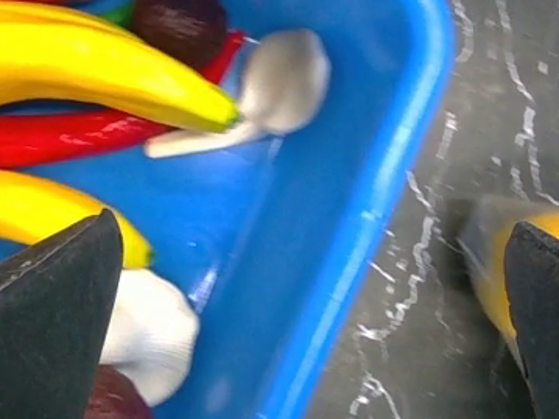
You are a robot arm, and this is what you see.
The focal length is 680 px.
Guess how far the point at (167, 282) is from the lens.
A. 36.2 cm
B. 25.1 cm
C. 75.2 cm
D. 52.2 cm
A. 36.2 cm
what's the gap in depth from the point at (64, 360) to the point at (452, 369)
A. 47.9 cm
B. 16.1 cm
C. 27.8 cm
D. 82.7 cm
C. 27.8 cm
Is the point at (388, 256) more in the foreground than the point at (319, 25)?
A. No
B. Yes
A. No
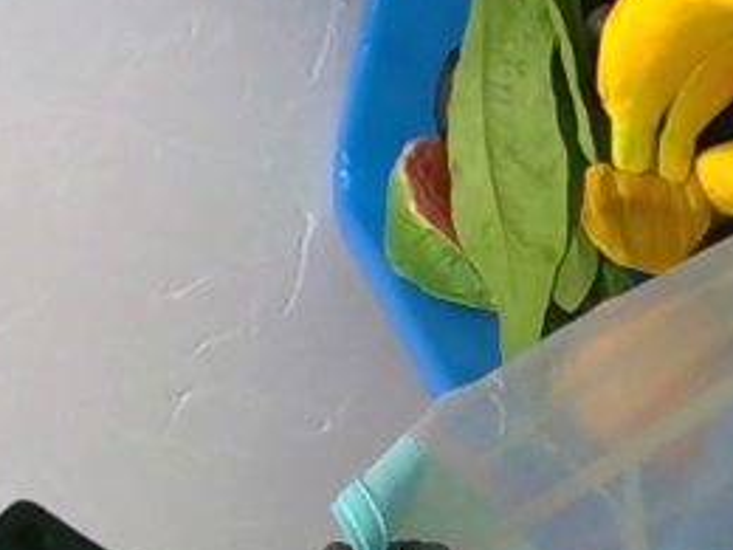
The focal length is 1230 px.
Guess how far the point at (260, 156) is from the lens.
A. 69.0 cm
B. 35.3 cm
A. 69.0 cm
what's the gap in depth from the point at (528, 40) to the point at (29, 94)
A. 16.3 cm
B. 10.8 cm
B. 10.8 cm
Is the point at (723, 15) more in the foreground than the point at (60, 297)?
A. Yes
B. No
A. Yes
